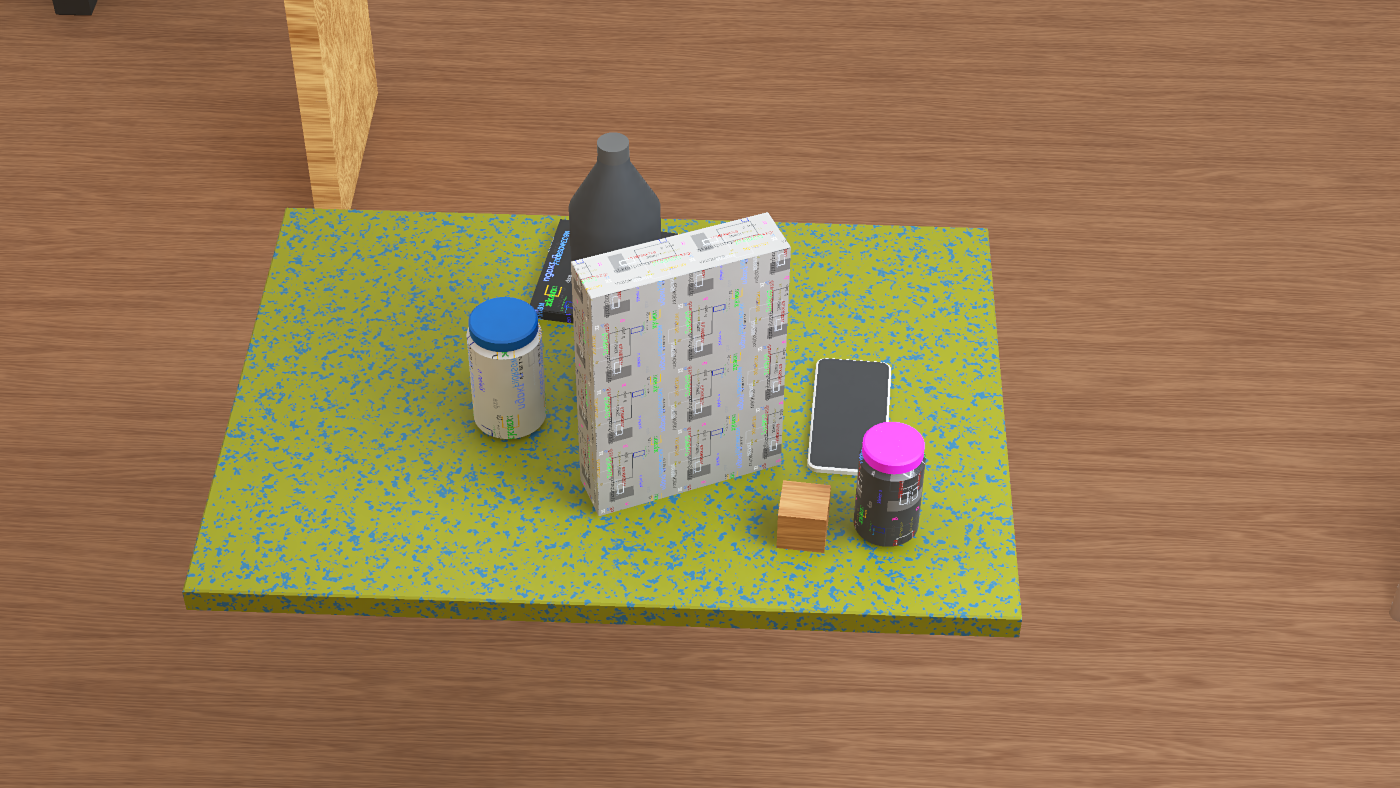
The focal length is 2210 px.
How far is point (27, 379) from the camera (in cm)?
332.4
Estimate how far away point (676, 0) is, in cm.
405.4
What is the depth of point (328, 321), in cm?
234.1
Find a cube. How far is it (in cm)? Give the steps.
Position in the image: (803, 516)
Opposite edges: (799, 549), (806, 483)
Size in pixels = sqrt((806 - 799)^2 + (549 - 483)^2) = 66 px
True size ≈ 6.3 cm
Distance from the camera = focal length * true size / size in pixels = 2210 * 6.3 / 66 = 211.0 cm
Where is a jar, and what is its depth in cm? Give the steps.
Position in the image: (506, 368)
Opposite edges: (501, 297), (511, 438)
Size in pixels = sqrt((511 - 501)^2 + (438 - 297)^2) = 141 px
True size ≈ 14.5 cm
Distance from the camera = focal length * true size / size in pixels = 2210 * 14.5 / 141 = 227.3 cm
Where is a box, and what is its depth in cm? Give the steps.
Position in the image: (680, 361)
Opposite edges: (575, 368), (785, 359)
Size in pixels = sqrt((785 - 575)^2 + (368 - 359)^2) = 210 px
True size ≈ 20.2 cm
Distance from the camera = focal length * true size / size in pixels = 2210 * 20.2 / 210 = 212.6 cm
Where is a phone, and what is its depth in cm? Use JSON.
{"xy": [845, 411], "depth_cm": 223.8}
